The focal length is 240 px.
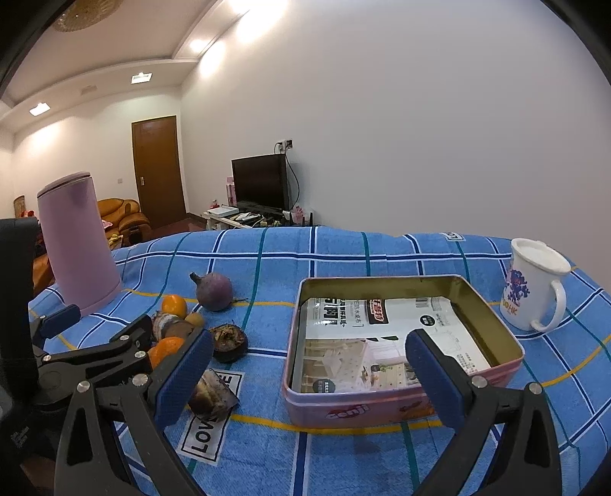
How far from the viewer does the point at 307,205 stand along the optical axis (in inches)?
69.45

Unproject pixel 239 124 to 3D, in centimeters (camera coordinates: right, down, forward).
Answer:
(-71.6, -144.8, 206.2)

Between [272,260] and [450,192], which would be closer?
[272,260]

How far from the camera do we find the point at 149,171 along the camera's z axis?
3258 millimetres

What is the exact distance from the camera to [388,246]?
1.080 feet

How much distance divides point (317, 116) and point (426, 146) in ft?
2.606

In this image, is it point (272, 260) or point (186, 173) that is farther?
point (186, 173)

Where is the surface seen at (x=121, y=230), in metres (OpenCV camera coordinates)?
(-2.505, -0.436, 2.392)

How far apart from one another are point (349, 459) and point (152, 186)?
4588 mm

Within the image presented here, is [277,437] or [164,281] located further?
[164,281]

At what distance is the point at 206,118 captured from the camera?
255.1cm

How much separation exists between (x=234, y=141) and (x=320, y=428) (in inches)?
104.33

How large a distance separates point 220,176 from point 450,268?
291.4 centimetres

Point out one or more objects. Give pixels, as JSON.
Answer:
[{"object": "pink tin", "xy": [401, 343]}, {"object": "white mug", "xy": [534, 284]}]

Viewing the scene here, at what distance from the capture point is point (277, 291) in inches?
12.37

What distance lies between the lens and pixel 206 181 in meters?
3.052

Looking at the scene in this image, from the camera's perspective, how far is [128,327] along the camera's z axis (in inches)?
4.94

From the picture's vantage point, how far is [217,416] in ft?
0.466
